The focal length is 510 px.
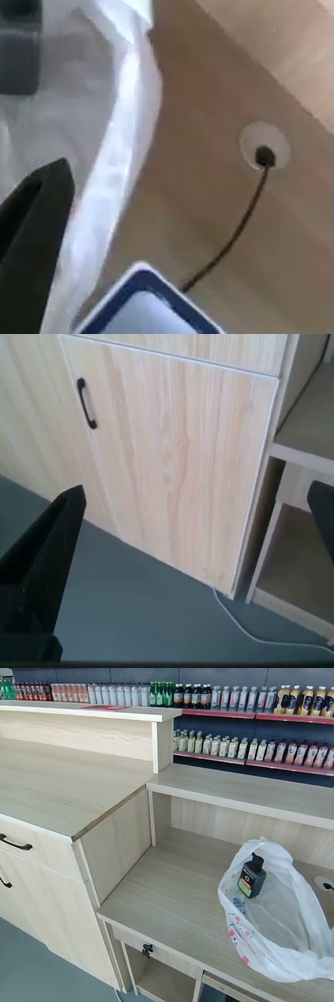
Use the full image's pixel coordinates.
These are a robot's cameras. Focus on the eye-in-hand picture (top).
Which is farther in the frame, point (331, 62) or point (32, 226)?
point (331, 62)

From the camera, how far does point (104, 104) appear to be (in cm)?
46.3

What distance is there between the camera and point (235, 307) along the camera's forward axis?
18.01 inches

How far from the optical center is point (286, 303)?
18.56 inches

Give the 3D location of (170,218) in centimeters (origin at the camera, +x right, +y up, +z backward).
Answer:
(0.5, -4.8, -47.9)

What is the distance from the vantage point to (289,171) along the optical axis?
530 millimetres

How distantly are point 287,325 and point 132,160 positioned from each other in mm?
222

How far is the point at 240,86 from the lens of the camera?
22.09 inches

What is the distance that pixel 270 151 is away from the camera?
53.6 centimetres

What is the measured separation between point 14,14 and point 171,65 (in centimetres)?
19.5

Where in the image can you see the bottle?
(14, 13)

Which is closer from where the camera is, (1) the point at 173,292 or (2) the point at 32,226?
(2) the point at 32,226

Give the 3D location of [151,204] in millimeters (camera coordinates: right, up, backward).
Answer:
(-12, -35, -480)

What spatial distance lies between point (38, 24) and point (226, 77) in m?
0.23

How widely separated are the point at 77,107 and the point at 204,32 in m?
0.19

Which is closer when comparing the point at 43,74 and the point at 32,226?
the point at 32,226

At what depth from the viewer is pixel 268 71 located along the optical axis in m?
0.57

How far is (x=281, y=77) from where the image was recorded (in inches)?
22.34
